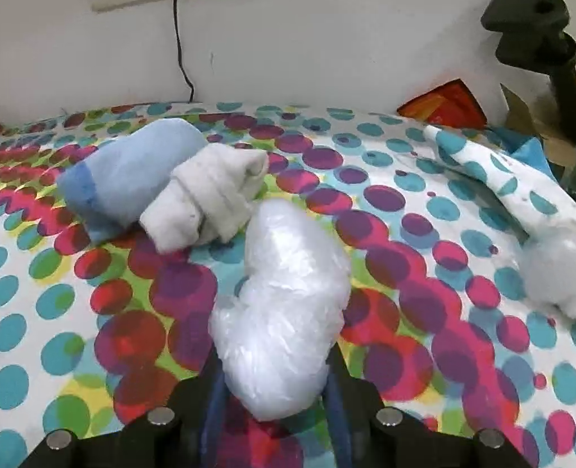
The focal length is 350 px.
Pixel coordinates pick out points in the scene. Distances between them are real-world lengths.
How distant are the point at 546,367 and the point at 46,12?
1.648 feet

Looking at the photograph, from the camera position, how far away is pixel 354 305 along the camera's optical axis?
0.158m

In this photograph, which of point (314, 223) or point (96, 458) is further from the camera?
point (314, 223)

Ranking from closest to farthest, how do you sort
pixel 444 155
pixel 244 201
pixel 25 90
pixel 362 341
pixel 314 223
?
pixel 314 223 → pixel 362 341 → pixel 244 201 → pixel 444 155 → pixel 25 90

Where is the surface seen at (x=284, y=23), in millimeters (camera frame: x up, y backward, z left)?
(189, -268, 2)

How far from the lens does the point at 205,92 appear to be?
318mm

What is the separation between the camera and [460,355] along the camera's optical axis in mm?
137

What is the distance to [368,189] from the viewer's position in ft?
0.739

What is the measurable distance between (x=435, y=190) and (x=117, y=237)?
0.213 m

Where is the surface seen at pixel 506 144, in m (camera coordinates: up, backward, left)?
(0.089, -0.275, -0.209)

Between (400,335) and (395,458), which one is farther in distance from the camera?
(400,335)

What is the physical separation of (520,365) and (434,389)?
0.052m

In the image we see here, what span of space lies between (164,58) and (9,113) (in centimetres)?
24.2

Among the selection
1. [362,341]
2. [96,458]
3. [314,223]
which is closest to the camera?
[96,458]

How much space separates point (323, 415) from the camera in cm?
11.9

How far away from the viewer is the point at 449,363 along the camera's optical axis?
5.30 inches

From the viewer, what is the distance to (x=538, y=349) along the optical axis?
0.137 m

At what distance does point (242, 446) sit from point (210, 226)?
0.340 feet

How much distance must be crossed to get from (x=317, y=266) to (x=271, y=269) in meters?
0.015

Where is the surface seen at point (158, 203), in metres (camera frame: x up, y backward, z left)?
(0.015, -0.157, 0.062)

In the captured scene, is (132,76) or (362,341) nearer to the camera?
(362,341)

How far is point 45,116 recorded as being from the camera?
1.078 ft

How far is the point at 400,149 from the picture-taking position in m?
0.269
